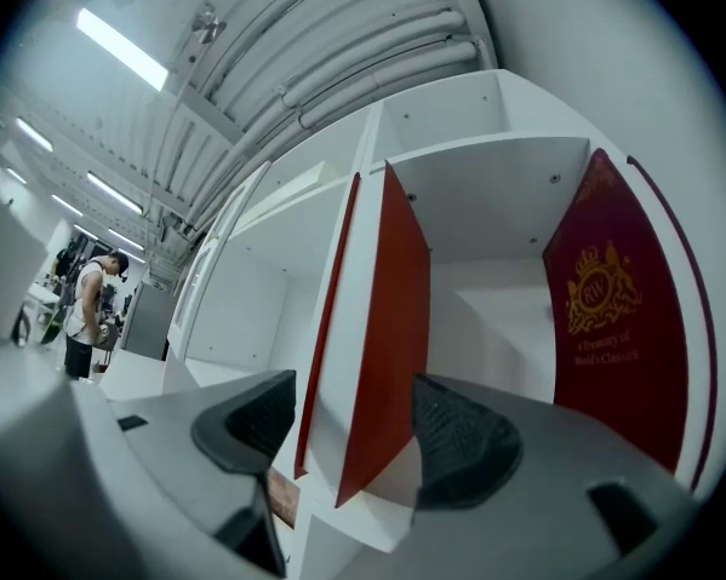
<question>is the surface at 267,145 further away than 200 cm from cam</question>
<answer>Nope</answer>
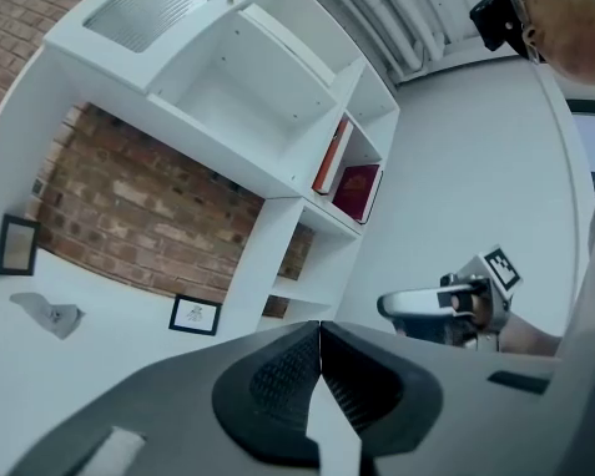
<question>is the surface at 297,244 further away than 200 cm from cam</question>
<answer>Nope</answer>
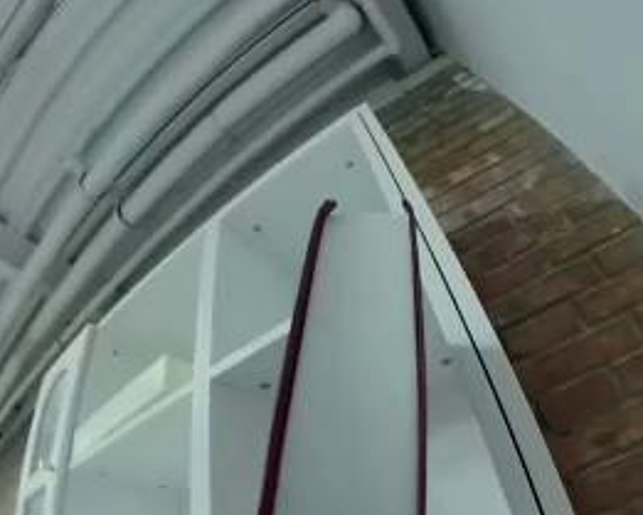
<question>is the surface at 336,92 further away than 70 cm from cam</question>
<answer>Yep</answer>
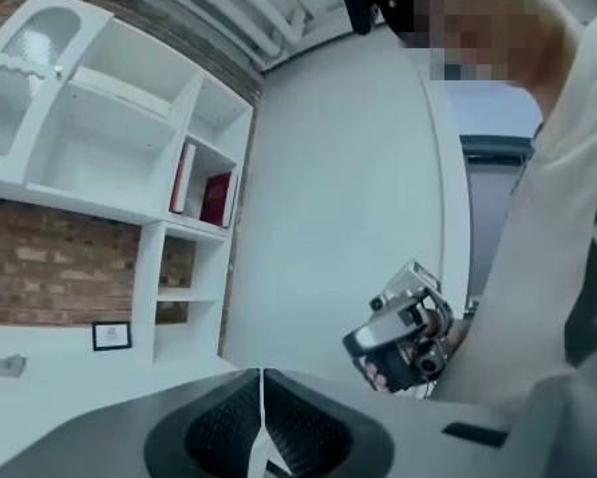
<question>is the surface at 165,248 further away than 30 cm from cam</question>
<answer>Yep</answer>
